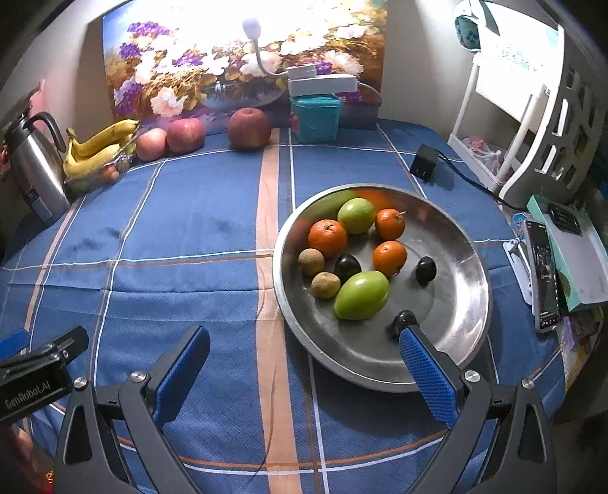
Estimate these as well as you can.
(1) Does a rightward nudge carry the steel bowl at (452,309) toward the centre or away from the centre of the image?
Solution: Away from the centre.
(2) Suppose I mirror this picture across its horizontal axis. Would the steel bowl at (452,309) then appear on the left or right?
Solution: Right.
